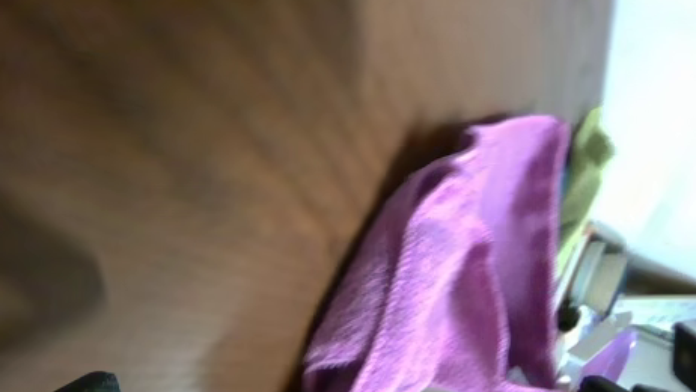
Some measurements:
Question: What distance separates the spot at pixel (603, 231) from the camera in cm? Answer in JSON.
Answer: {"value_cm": 122.2}

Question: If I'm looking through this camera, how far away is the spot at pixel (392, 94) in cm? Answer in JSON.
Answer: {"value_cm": 18.6}

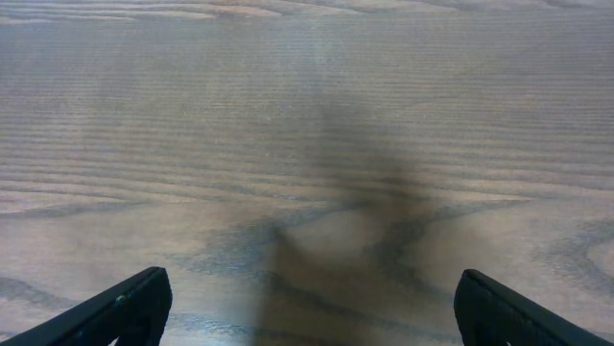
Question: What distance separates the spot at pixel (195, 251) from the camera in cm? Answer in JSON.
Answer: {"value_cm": 19.2}

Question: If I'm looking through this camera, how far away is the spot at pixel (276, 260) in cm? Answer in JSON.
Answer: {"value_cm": 18.8}

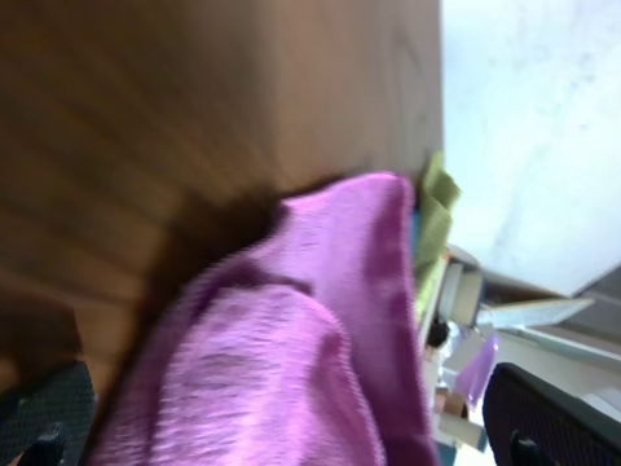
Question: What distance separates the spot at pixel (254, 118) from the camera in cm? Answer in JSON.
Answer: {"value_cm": 14.8}

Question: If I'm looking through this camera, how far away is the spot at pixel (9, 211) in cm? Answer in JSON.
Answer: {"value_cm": 7.7}

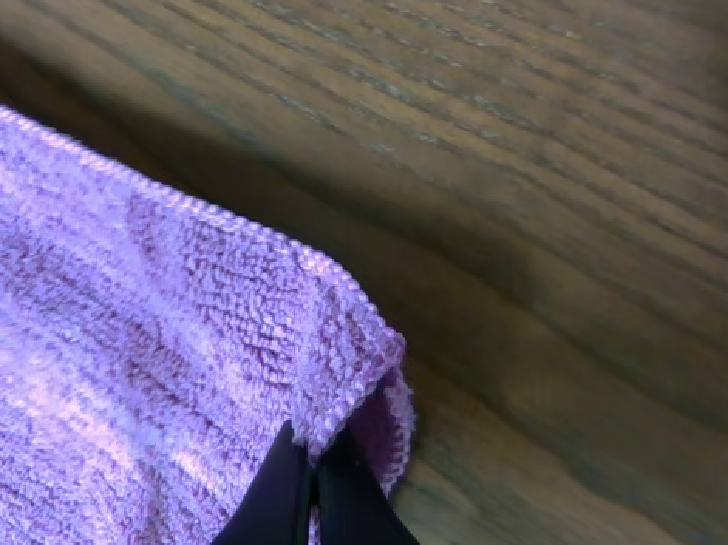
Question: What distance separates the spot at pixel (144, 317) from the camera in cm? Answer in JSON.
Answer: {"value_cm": 13.0}

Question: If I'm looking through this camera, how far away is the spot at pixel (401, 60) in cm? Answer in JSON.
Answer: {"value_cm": 13.5}

